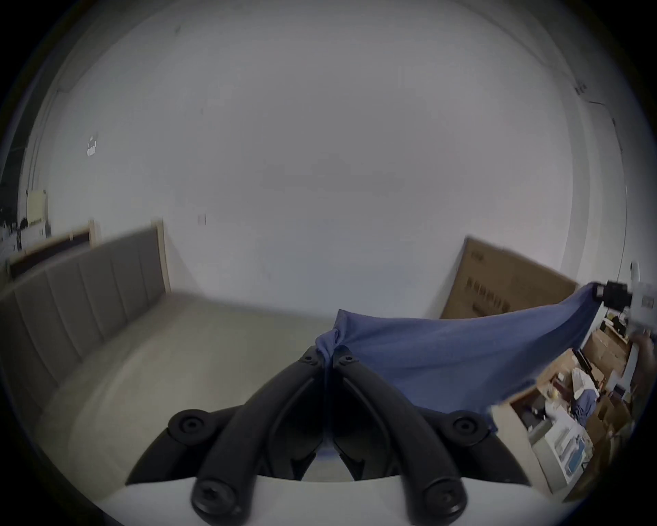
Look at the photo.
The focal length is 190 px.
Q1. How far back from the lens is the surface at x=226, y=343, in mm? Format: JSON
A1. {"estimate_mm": 588}

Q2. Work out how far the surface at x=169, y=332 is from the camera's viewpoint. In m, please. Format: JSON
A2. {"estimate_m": 0.549}

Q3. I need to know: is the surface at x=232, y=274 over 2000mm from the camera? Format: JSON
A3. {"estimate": false}

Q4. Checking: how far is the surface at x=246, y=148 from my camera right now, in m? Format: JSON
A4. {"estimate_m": 0.663}

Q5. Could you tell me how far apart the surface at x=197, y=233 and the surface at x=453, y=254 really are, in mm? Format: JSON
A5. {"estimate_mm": 1220}

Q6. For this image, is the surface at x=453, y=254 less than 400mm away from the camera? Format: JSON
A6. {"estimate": false}

